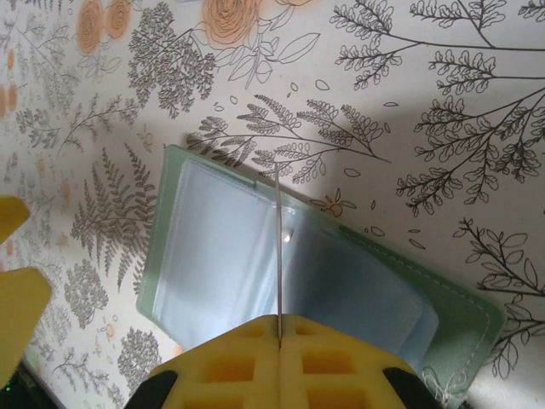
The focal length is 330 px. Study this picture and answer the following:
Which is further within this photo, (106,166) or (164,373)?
(106,166)

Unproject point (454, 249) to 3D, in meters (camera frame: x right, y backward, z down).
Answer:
(0.057, -0.105, 0.014)

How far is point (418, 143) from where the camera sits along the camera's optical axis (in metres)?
0.110

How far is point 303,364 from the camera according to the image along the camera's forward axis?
0.221 ft

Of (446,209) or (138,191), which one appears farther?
(138,191)

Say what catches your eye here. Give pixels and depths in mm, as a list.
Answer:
- holder (203, 280): 173 mm

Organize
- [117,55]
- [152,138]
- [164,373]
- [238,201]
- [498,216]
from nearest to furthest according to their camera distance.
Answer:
[164,373] < [498,216] < [238,201] < [152,138] < [117,55]

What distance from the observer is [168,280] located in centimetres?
19.3

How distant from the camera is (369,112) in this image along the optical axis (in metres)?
0.120

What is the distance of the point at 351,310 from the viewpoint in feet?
0.412

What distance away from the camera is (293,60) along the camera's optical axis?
0.454 ft

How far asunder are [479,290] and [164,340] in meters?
0.173

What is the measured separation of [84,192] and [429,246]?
0.248 meters

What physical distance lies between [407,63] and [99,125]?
21.4cm

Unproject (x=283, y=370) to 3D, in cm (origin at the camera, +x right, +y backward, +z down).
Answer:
(0.2, -6.4, 3.2)

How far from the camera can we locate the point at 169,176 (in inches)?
7.39

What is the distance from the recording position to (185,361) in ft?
0.219

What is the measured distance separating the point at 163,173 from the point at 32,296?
0.288 feet
